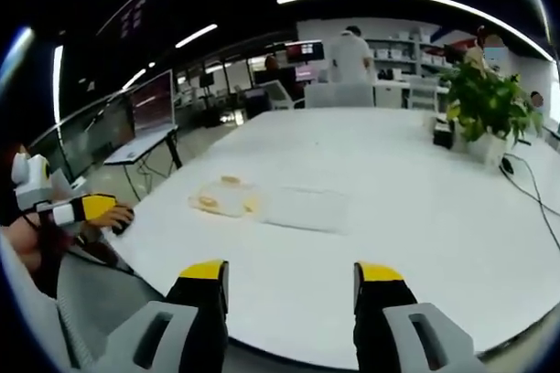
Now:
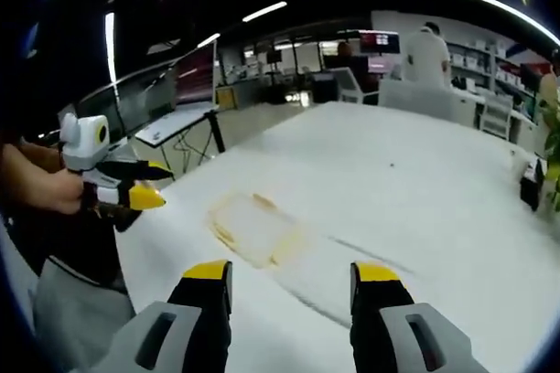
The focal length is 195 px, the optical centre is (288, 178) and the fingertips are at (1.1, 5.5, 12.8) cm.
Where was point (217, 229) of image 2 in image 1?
[201, 202]
